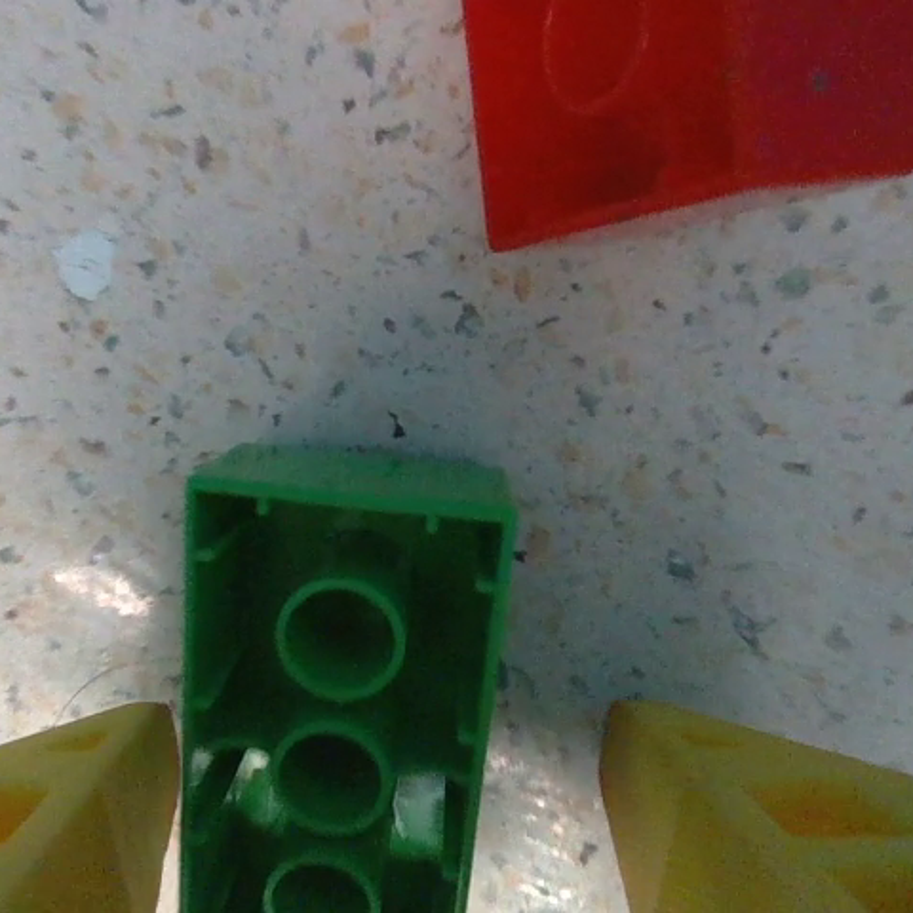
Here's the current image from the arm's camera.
Input: From the viewpoint of someone standing in front of the camera but facing toward the lens, on which side, right or left, does the red lego at pixel (626,109) sit relative to the green lego at pixel (347,575)?
A) right
B) left
Output: B) left
Input: Which is horizontally closer to the image's left edge, the green lego at pixel (347,575) or the red lego at pixel (626,109)?
A) the red lego
B) the green lego
Output: B) the green lego
Input: In top-left-origin pixel coordinates, would checking whether the y of the green lego at pixel (347,575) exceeds the y of the red lego at pixel (626,109) return true?
A) yes
B) no
Output: A) yes
